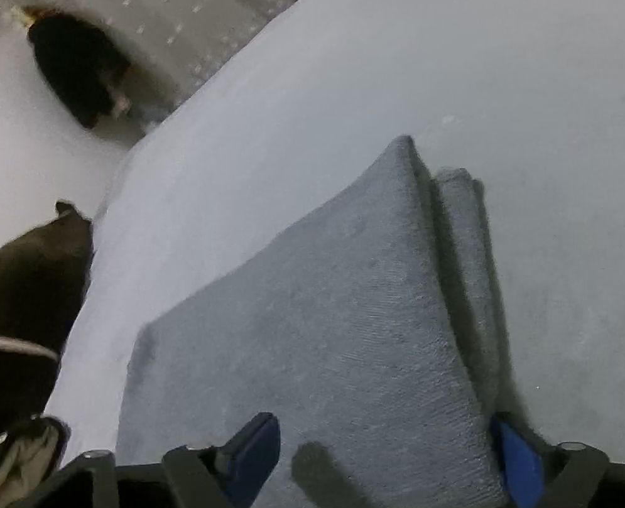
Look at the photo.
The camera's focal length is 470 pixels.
Would you say the spot at pixel (325, 400) or the spot at pixel (51, 350) is farther from the camera?
the spot at pixel (51, 350)
Which is nearer in depth, the spot at pixel (505, 432) or the spot at pixel (372, 332)?
the spot at pixel (505, 432)
How far off is the spot at pixel (468, 118) from whoever took this picture?
approx. 25.8 cm
What's the length of the vector from the spot at pixel (505, 432) to the spot at pixel (468, 118)?
approx. 20.1 cm
the depth at the spot at pixel (391, 281)?
approx. 18.2 cm
Tell me how far into the scene the spot at pixel (44, 464) sits, measured from the camera.
approx. 49.9 cm
How much is the distance from the spot at pixel (325, 400) to the spot at pixel (391, 281)?
approx. 5.3 cm
